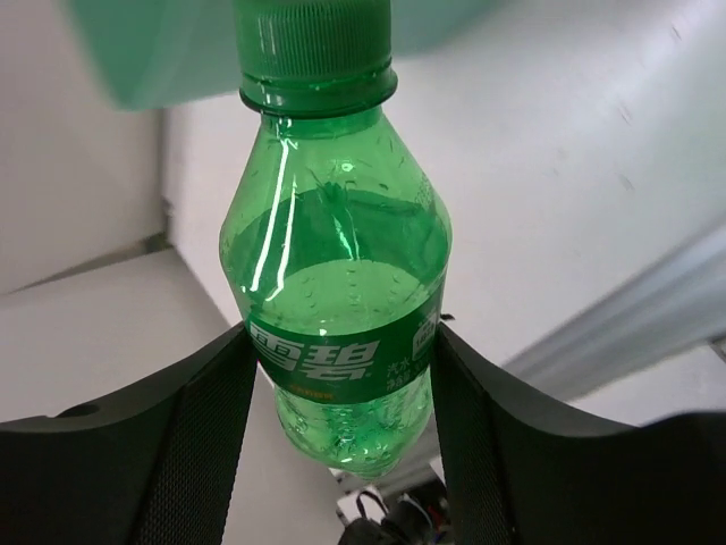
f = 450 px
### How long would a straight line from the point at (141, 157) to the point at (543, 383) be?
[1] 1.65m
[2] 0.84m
2

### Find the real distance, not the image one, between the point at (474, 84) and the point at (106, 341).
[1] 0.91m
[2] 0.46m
1

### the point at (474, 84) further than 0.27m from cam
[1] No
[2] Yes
2

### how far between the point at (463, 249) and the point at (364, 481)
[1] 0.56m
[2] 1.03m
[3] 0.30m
1

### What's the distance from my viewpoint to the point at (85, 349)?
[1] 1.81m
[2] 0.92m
2

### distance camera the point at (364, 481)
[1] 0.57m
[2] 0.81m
2

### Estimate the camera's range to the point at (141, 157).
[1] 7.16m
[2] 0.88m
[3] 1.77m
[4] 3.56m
2

